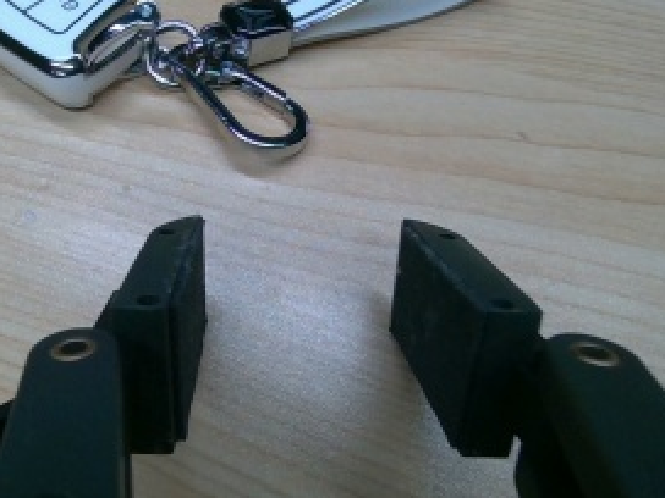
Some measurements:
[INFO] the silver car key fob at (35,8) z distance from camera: 13 centimeters
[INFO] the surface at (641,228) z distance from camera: 14 centimeters
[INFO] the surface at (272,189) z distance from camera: 13 centimeters
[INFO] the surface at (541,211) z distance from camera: 13 centimeters
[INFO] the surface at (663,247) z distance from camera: 13 centimeters
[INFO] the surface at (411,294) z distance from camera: 9 centimeters
